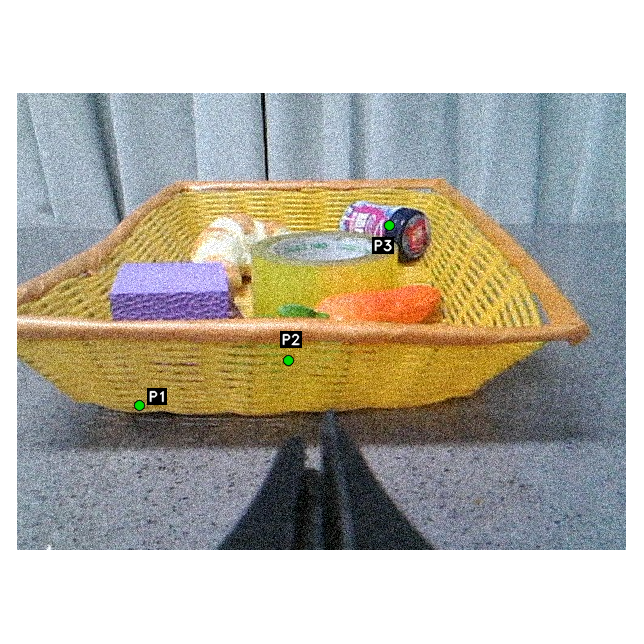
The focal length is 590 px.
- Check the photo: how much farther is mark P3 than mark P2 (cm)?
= 26.3
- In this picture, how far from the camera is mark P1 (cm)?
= 30.9
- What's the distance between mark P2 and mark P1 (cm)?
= 8.8
